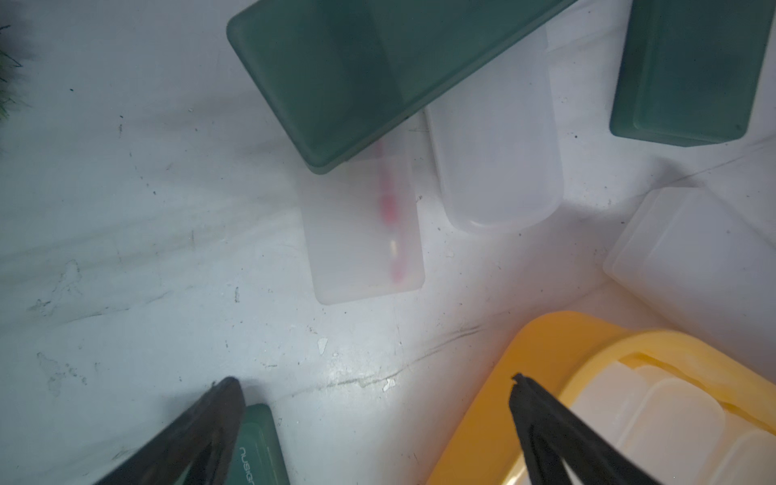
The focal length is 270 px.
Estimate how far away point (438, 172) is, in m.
0.181
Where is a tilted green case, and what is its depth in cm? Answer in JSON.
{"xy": [377, 76], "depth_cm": 12.8}
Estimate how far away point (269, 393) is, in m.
0.191
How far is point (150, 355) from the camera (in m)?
0.182
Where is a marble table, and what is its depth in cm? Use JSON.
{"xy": [125, 252], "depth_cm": 17.4}
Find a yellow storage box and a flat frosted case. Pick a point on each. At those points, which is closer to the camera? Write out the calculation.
Yellow storage box: pixel (545, 336), depth: about 16.0 cm
Flat frosted case: pixel (363, 235), depth: about 18.2 cm
Comparison: 16.0 < 18.2
Closer to the camera: yellow storage box
